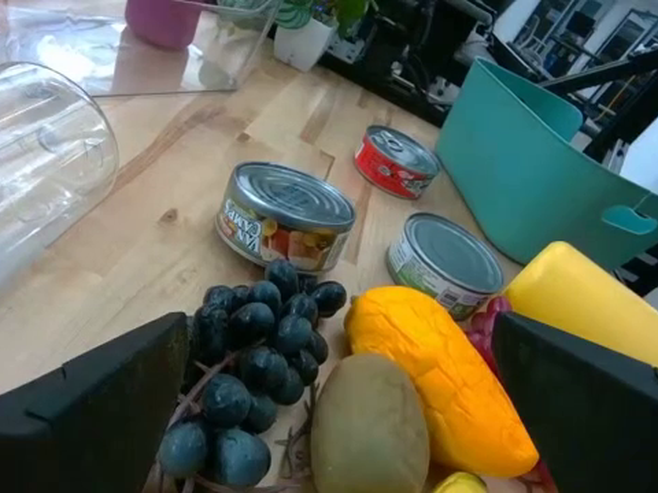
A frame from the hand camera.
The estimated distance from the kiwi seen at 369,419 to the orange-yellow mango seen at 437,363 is 5.4 cm.
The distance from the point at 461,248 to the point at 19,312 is 28.8 cm.
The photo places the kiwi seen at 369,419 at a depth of 17.6 cm.
